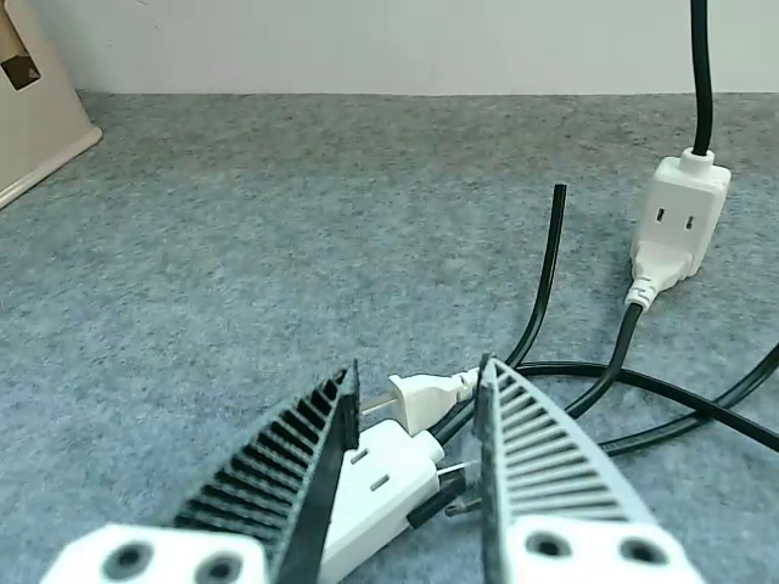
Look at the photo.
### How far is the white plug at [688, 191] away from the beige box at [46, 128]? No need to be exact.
40 cm.

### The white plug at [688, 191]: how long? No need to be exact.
6 cm.

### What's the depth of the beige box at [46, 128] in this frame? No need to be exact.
39 cm.

